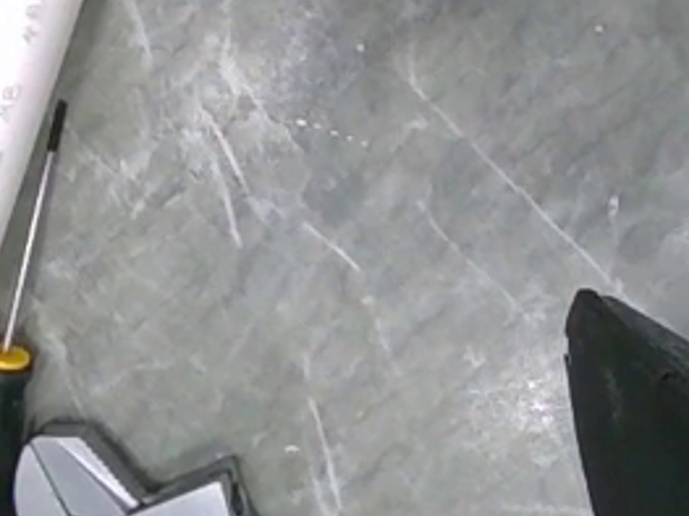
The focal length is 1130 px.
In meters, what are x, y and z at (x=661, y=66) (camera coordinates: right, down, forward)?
(0.078, -0.048, 0.281)

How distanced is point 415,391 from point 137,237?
8.9 cm

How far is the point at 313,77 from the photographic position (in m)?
0.30

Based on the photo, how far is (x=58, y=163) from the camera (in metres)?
0.32

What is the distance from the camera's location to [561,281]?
303 mm

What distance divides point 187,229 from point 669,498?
0.717ft

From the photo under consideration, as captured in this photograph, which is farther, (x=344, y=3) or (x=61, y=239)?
(x=61, y=239)

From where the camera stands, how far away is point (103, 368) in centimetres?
33.5

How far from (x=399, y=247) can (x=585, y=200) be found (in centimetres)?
5.0

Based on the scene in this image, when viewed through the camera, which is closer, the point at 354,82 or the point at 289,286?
the point at 354,82

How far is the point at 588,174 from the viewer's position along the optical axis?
0.961 ft

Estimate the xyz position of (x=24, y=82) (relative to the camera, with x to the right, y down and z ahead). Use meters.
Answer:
(-0.081, -0.044, 0.280)

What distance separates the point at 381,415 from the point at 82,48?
0.13 meters

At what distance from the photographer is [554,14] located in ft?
0.92

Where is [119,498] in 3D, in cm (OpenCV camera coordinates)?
(-6.6, 7.0, 33.2)

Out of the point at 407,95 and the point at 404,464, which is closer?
the point at 407,95

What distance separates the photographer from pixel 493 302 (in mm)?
308

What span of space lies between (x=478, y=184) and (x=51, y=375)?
14.0cm

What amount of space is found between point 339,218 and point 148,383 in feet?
0.26

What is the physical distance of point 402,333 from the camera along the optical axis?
316 mm

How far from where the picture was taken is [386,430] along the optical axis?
0.33 m
